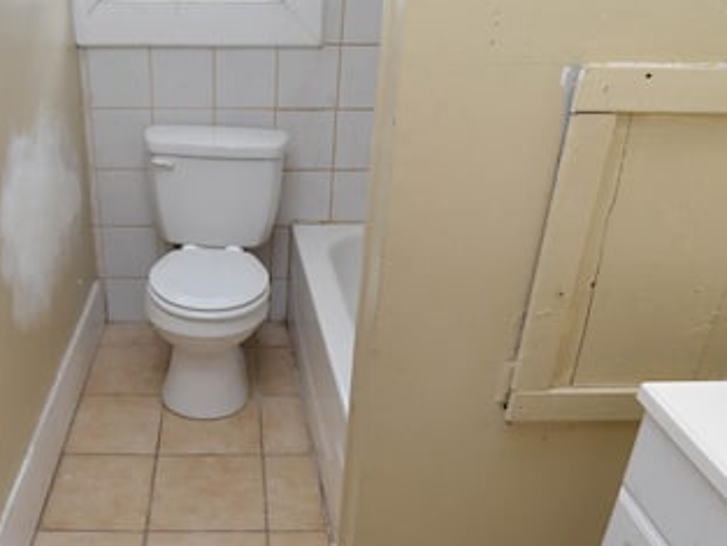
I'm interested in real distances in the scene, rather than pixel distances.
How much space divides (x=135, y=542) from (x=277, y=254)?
45.0 inches

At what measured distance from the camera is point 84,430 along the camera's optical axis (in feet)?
6.55

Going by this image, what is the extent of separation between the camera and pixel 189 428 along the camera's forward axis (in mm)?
2071

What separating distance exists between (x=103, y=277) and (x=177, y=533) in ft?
3.60

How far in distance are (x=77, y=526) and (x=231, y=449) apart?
19.1 inches

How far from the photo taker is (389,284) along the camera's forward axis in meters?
1.15

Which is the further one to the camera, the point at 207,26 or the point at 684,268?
the point at 207,26

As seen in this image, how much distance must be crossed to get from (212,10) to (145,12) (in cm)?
20

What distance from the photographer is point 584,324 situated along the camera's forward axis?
4.03 ft

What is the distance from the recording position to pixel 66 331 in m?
2.04

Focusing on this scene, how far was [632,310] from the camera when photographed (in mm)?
1230

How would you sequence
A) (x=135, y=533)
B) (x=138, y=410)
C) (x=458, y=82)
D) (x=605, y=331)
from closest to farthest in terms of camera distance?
(x=458, y=82)
(x=605, y=331)
(x=135, y=533)
(x=138, y=410)

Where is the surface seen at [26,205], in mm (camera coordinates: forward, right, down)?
(1640, -794, -162)

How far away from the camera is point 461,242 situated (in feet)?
3.76

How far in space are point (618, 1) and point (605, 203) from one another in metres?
0.27

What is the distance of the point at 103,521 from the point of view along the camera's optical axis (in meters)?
1.70

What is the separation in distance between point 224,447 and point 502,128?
129cm

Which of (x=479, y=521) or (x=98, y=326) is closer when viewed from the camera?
(x=479, y=521)

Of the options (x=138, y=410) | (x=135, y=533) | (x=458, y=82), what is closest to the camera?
(x=458, y=82)

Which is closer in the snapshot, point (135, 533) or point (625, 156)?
point (625, 156)

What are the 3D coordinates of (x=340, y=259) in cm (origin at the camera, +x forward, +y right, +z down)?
(242, -9, -4)

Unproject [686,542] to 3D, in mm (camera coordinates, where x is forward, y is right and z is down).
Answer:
(930, 370, 319)

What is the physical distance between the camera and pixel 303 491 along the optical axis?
190 centimetres
